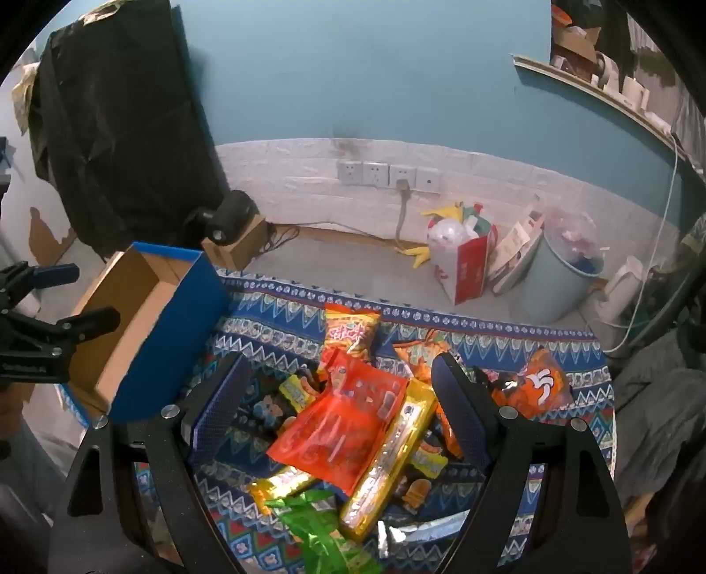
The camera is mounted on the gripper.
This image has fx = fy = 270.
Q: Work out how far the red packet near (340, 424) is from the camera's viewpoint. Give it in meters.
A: 0.251 meters
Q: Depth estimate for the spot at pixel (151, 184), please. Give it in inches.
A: 26.8 inches
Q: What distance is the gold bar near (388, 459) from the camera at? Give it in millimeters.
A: 237 millimeters
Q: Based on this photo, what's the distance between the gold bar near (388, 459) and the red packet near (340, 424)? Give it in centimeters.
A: 6.5 centimeters
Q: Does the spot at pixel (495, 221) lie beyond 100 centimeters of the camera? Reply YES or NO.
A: NO
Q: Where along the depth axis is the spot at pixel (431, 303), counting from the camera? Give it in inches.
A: 33.4 inches
